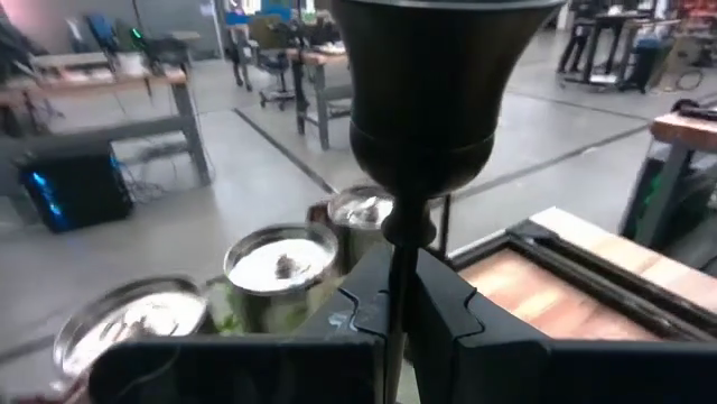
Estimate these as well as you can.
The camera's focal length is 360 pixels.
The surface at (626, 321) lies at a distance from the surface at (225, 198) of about 7.9 ft.
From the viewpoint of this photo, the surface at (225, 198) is 8.2 ft away.
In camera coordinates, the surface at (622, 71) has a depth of 13.2 ft.
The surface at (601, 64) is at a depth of 14.2 ft.
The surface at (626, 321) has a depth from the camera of 1.5 ft.
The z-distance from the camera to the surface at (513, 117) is 12.5 ft.
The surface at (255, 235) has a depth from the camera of 0.9 ft.
